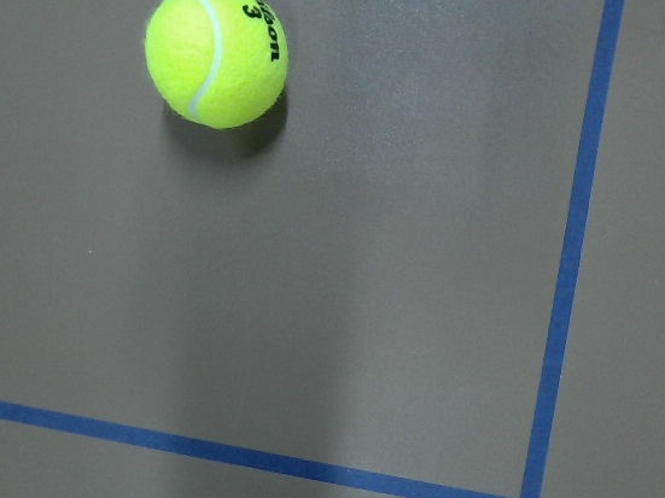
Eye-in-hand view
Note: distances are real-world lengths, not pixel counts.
distance between point [547, 132] and point [351, 469]: 21 centimetres
point [151, 302] depth from viewpoint: 31 centimetres
camera range to point [351, 469]: 30 centimetres
point [402, 326] depth: 30 centimetres
camera range to point [202, 24]: 25 centimetres
depth at point [547, 132]: 30 centimetres
